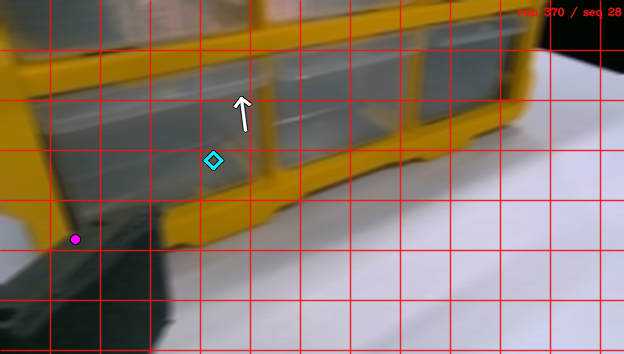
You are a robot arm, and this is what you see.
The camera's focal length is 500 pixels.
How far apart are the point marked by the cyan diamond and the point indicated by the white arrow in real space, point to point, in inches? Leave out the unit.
1.6
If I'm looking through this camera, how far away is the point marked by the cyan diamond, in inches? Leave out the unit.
11.9
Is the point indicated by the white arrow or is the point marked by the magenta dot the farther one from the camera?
point indicated by the white arrow
